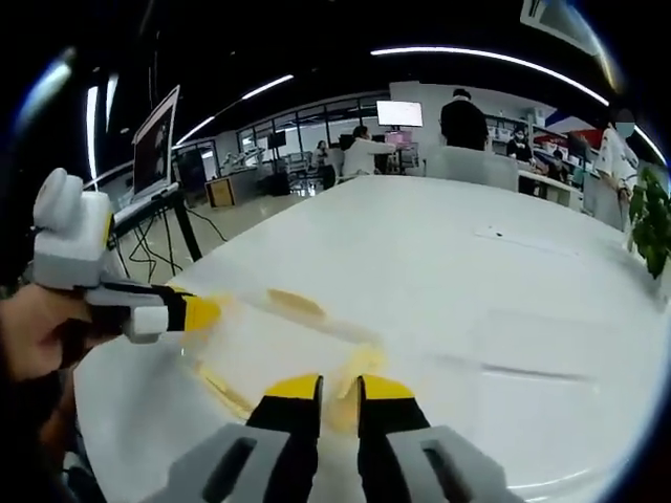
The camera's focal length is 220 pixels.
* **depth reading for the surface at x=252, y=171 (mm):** 4491
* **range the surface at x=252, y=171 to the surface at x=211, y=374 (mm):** 5279
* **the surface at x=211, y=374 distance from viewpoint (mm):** 152
